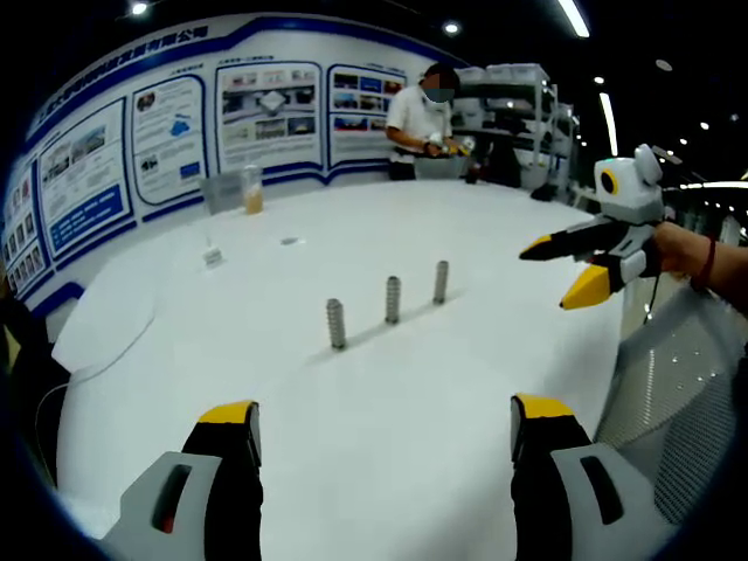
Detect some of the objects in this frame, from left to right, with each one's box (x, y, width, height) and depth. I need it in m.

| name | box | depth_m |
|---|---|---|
| small white object | [203, 245, 20, 24] | 0.396 |
| clear plastic container | [241, 165, 22, 50] | 0.708 |
| metal spring | [326, 299, 20, 50] | 0.224 |
| metal spring | [386, 276, 15, 49] | 0.261 |
| metal spring | [432, 261, 17, 44] | 0.304 |
| plastic storage bin | [453, 98, 31, 31] | 2.089 |

